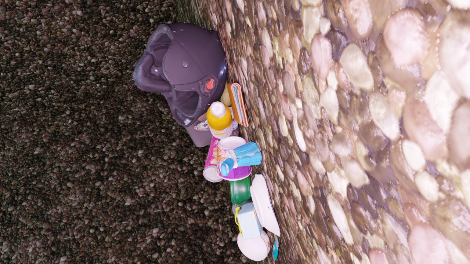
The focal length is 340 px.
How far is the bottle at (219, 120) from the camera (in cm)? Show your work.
Endpoints: (219, 101), (219, 139)
Actual size ≈ 10.2 cm
Apparent size = 139 − 101 = 38 px
Distance = focal length × actual size / apparent size = 340 × 10.2 / 38 = 91.3 cm
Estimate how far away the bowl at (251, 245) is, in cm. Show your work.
Endpoints: (237, 245), (270, 245)
Actual size ≈ 10.8 cm
Apparent size = 270 − 237 = 33 px
Distance = focal length × actual size / apparent size = 340 × 10.8 / 33 = 111.3 cm
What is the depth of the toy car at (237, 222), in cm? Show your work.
Endpoints: (239, 206), (241, 234)
Actual size ≈ 8.9 cm
Apparent size = √((241 − 239)² + (234 − 206)²) = 28 px
Distance = focal length × actual size / apparent size = 340 × 8.9 / 28 = 108.1 cm
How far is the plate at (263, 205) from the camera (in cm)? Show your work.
Endpoints: (257, 174), (276, 235)
Actual size ≈ 17.2 cm
Apparent size = √((276 − 257)² + (235 − 174)²) = 64 px
Distance = focal length × actual size / apparent size = 340 × 17.2 / 64 = 91.4 cm
